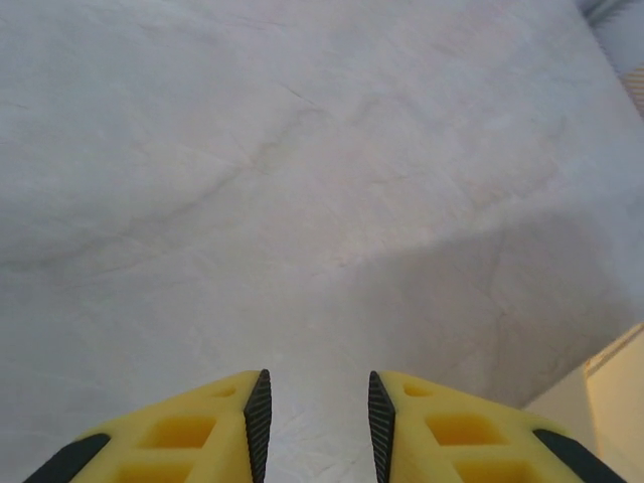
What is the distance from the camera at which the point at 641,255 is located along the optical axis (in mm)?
402

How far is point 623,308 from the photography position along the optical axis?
1.130ft

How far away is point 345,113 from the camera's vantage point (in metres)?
0.267

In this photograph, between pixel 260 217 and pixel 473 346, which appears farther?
pixel 473 346

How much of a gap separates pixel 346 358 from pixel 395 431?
0.134 m

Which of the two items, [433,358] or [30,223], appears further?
[433,358]

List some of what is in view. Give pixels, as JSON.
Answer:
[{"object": "paper box", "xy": [604, 403]}]

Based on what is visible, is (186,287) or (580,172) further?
(580,172)

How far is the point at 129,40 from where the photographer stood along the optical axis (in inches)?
8.18

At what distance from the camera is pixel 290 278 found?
200 mm

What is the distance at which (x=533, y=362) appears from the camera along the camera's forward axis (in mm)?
263

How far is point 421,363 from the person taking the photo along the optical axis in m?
0.219

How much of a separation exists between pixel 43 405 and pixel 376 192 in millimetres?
198

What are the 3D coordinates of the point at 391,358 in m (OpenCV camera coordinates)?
(0.040, 0.062, 0.211)

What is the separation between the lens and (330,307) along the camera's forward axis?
0.673ft

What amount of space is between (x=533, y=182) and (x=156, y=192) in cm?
32.0

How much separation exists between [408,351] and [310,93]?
0.564 feet

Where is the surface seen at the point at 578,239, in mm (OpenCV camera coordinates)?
(235, -3, 352)
